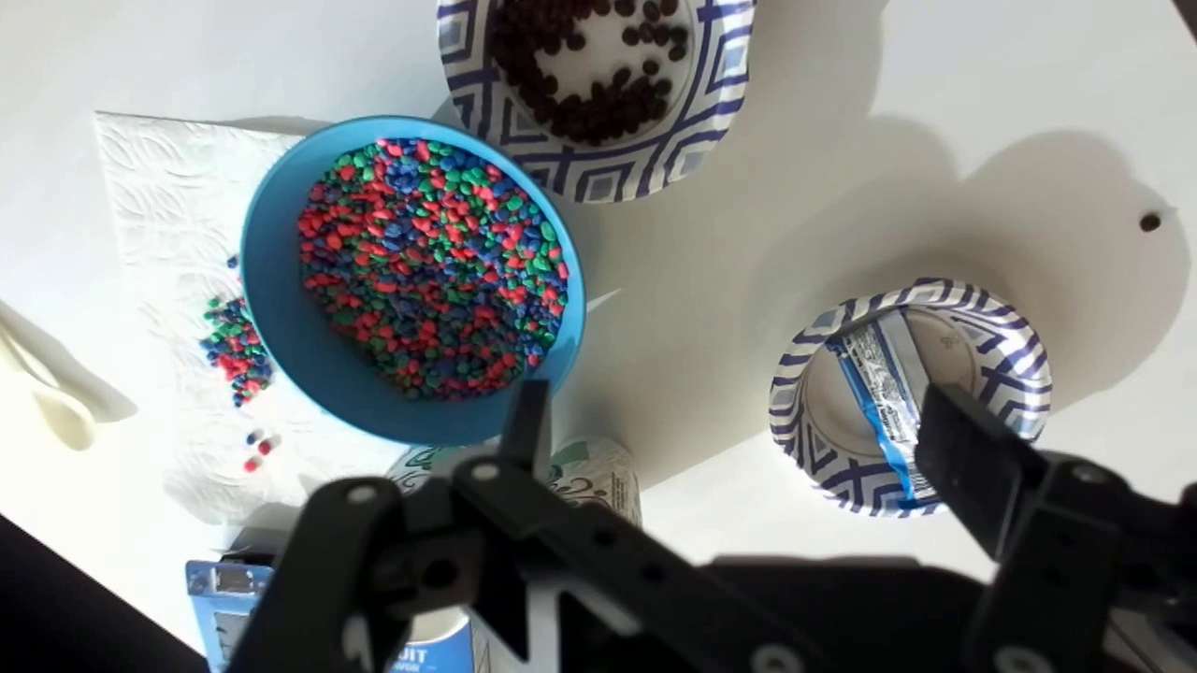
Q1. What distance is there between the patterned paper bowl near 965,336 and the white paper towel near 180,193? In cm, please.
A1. 46.3

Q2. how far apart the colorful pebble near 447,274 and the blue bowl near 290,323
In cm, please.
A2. 8.9

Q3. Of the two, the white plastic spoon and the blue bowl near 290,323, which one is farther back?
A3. white plastic spoon

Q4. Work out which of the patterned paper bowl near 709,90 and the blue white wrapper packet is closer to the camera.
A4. patterned paper bowl

